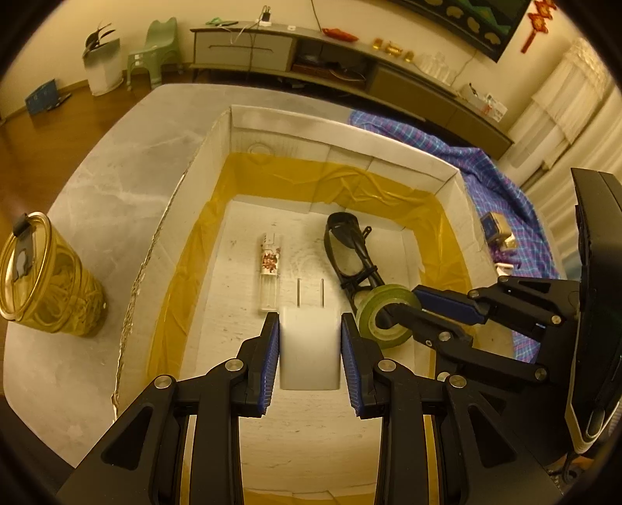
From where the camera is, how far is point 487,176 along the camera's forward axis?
17.12 inches

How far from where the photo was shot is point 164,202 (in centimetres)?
24.1

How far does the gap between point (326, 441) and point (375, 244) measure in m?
0.215

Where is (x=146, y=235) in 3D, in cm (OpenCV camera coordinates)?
(-17.5, -2.4, 21.8)

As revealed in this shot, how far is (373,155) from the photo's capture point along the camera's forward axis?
19.2cm

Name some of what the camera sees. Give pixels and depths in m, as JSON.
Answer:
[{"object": "box", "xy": [393, 149], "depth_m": 0.185}]

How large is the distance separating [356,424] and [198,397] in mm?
177

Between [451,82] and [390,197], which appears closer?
[390,197]

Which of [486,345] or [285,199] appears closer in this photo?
[486,345]

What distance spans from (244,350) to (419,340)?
0.102 meters

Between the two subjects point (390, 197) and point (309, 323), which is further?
point (390, 197)

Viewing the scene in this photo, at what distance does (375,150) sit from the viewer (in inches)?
7.39

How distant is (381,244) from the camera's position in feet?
0.896

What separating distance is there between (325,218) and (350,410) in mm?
205

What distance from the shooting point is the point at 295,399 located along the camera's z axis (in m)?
0.181

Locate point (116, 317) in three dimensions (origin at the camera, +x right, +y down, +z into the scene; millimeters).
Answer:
(-186, 58, 172)

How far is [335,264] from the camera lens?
236mm

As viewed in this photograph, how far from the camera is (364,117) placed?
402 mm
